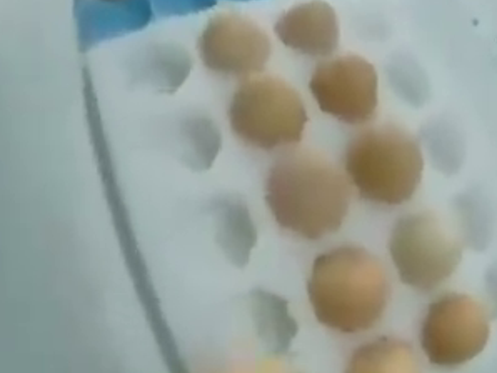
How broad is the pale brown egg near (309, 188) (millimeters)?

43

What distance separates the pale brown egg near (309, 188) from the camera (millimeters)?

174

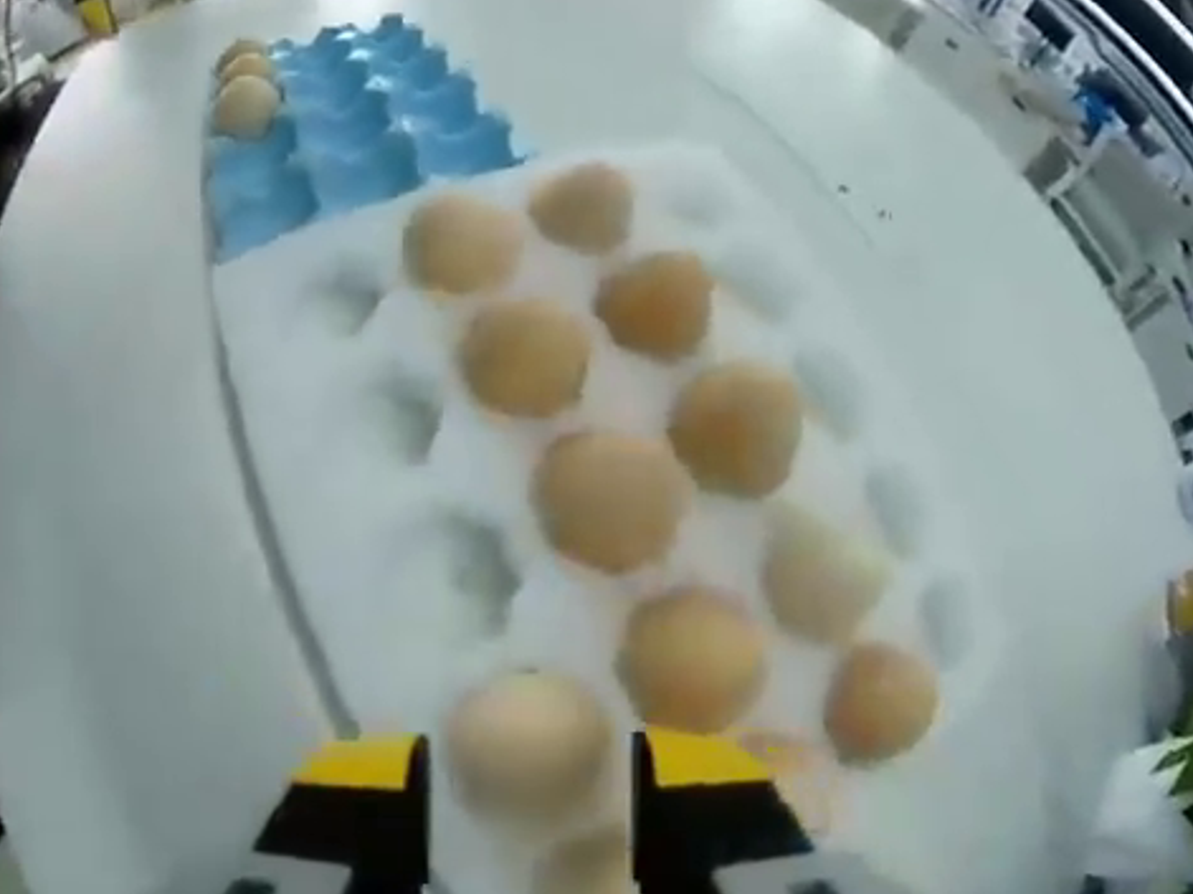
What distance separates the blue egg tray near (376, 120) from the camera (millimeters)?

215

